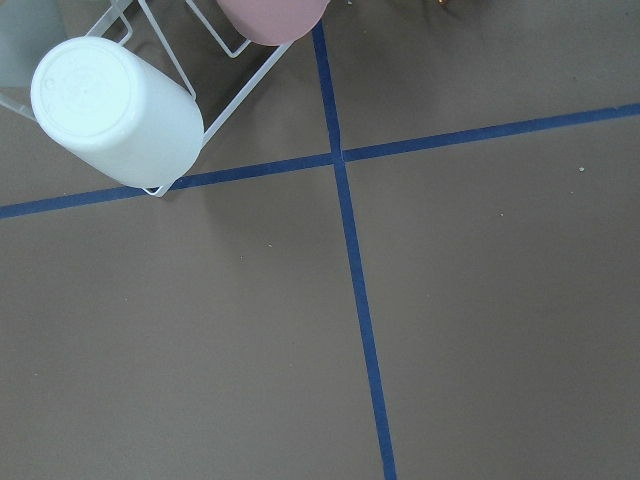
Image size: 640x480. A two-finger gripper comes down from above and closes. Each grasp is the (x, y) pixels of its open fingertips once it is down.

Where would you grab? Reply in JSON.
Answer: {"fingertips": [[75, 177], [165, 53]]}

